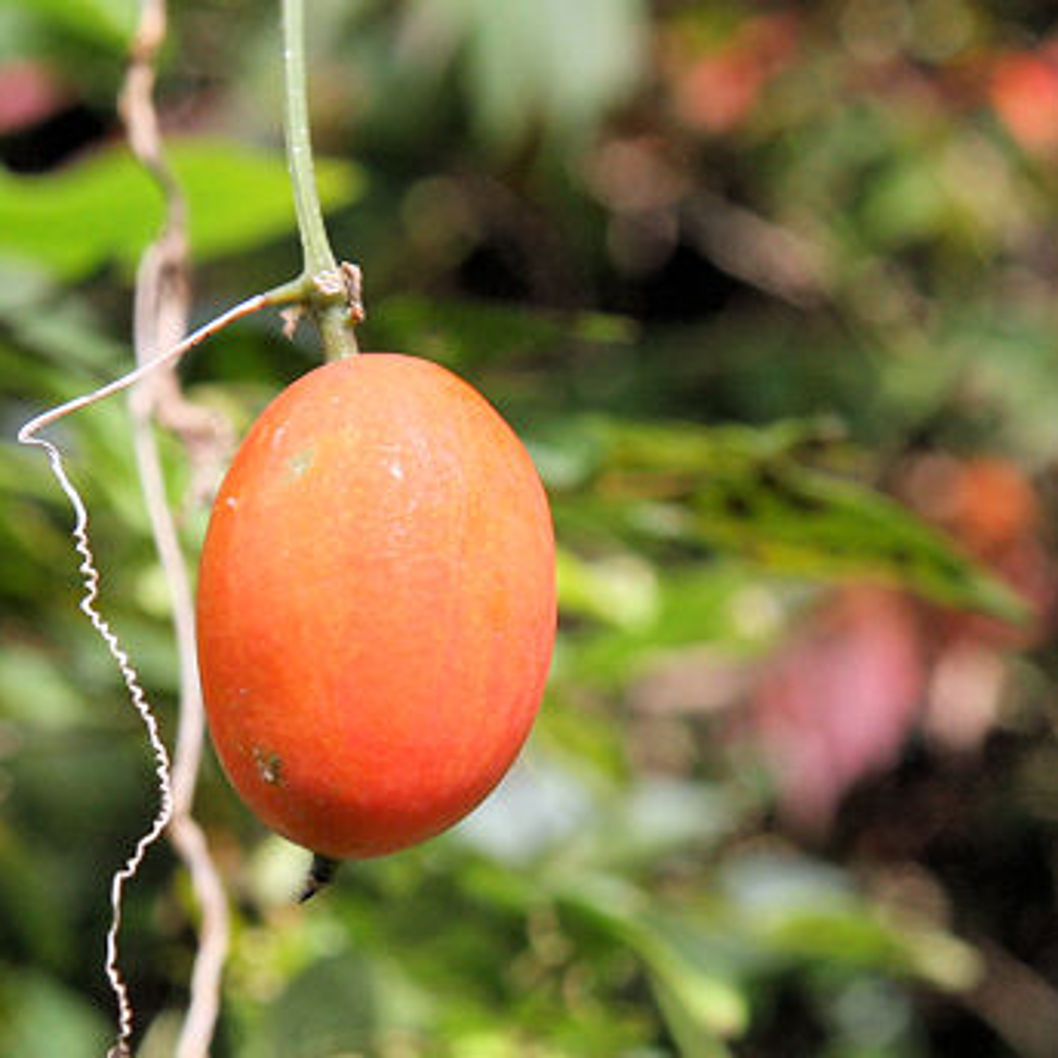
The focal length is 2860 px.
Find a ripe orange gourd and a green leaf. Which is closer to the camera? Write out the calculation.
Ripe orange gourd: pixel (376, 607), depth ~ 31.7 cm
Green leaf: pixel (78, 201), depth ~ 51.6 cm
Comparison: 31.7 < 51.6
Closer: ripe orange gourd
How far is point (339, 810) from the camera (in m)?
0.32
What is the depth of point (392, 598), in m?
0.32
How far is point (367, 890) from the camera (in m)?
0.52
